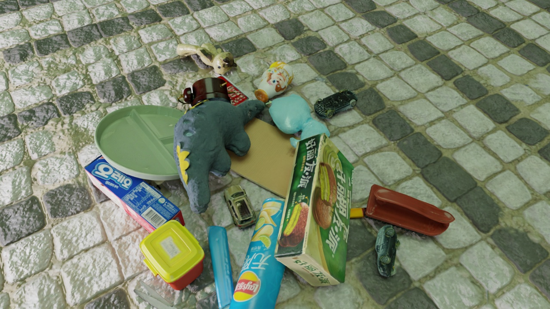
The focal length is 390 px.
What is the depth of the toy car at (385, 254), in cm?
67.2
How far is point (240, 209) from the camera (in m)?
0.709
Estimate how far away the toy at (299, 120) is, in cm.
84.4
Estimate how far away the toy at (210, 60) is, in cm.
97.4
